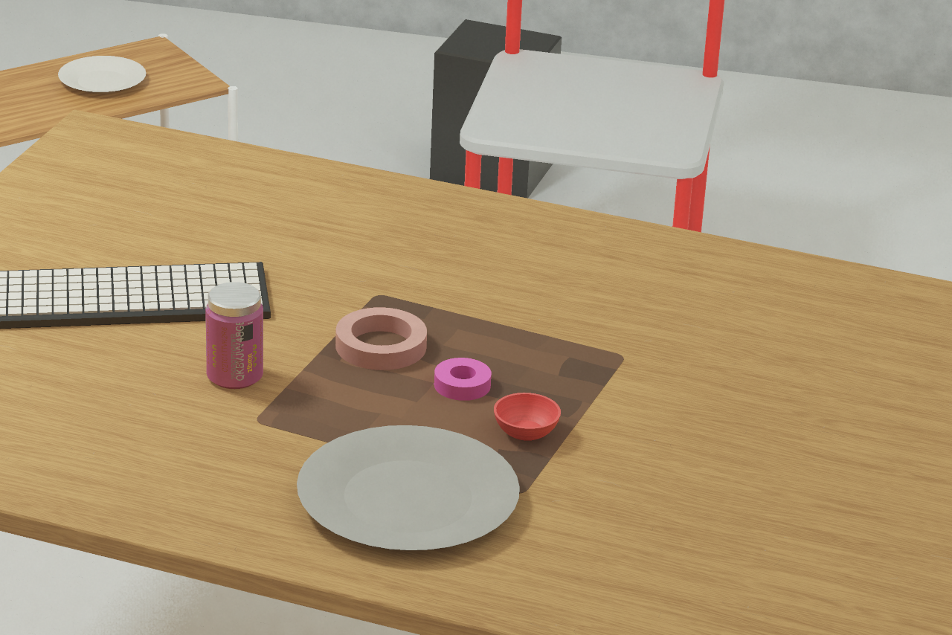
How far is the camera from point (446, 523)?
277.7 centimetres

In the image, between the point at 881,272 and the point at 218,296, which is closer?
the point at 218,296

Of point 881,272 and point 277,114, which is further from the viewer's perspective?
point 277,114

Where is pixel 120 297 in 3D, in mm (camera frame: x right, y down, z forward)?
(-455, -25, 3158)

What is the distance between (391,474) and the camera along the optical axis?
2858mm

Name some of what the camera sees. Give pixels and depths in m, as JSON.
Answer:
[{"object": "plate", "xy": [407, 487], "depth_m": 2.835}, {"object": "keyboard", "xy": [118, 294], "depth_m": 3.167}]

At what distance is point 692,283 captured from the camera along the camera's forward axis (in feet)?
10.797

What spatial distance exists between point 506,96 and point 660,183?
823 mm

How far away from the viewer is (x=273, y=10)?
596.0 cm

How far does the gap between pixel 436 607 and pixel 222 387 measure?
1.657 feet

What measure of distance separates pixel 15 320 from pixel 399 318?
0.483m

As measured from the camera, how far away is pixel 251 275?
3.224 meters

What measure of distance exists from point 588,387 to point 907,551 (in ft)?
1.556

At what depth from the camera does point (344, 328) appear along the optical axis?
310.1 cm

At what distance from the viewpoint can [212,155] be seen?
3558mm

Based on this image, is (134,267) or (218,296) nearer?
(218,296)

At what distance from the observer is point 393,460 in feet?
9.454

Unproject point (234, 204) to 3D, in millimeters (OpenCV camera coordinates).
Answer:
(-335, -158, 3431)
